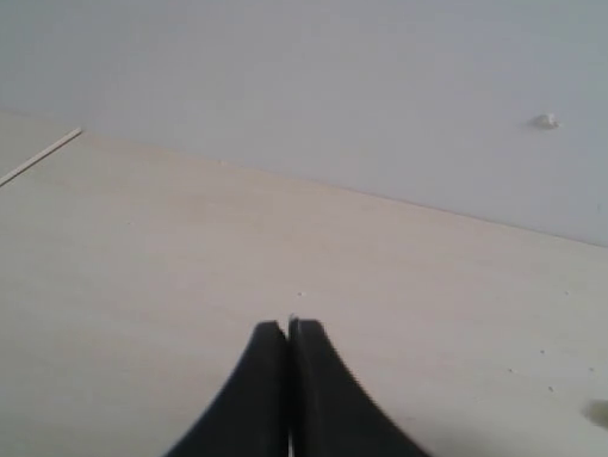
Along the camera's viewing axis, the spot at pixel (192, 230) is 0.558 m out.
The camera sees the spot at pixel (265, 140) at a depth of 0.673 m.
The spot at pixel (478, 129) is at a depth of 0.630 m.
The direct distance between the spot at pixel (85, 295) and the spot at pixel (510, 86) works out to 0.450 m.
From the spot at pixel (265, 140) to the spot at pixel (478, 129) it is 0.234 m.
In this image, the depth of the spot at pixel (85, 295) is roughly 0.451 m.
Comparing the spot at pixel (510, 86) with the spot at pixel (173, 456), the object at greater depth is the spot at pixel (510, 86).
